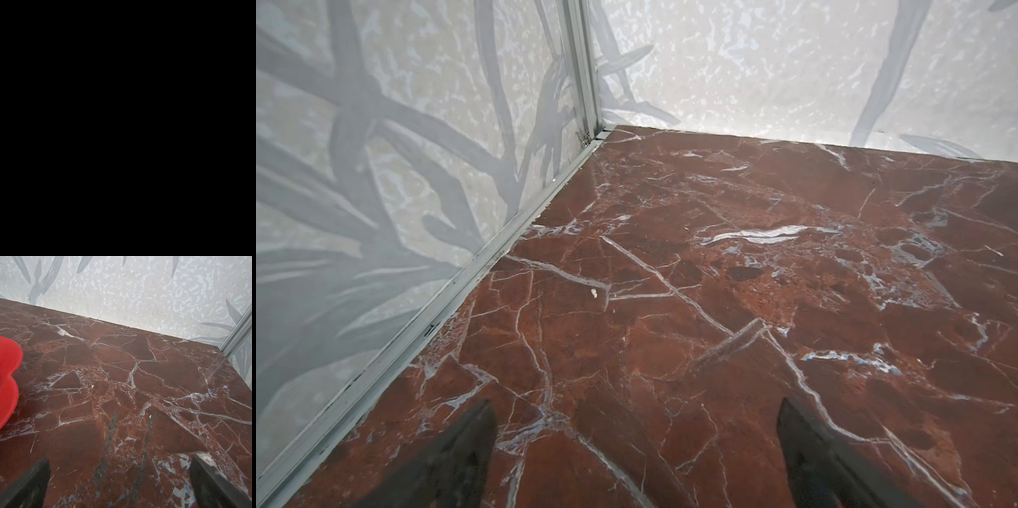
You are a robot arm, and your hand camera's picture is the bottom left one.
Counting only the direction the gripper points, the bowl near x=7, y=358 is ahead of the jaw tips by 12 centimetres.
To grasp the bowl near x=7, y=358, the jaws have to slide left.
